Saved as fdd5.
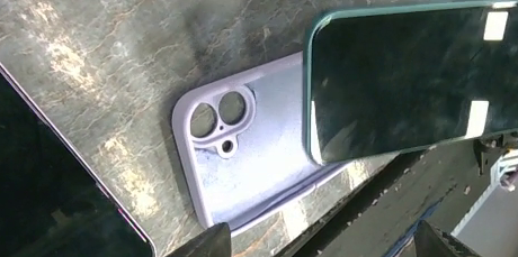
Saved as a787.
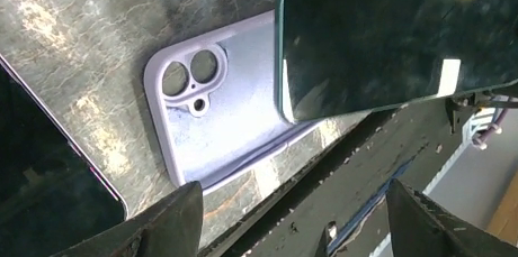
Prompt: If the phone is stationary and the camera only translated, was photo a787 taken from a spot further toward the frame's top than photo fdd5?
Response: no

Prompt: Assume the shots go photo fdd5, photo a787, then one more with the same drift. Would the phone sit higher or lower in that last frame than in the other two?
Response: higher

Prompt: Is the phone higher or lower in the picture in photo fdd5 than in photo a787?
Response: lower

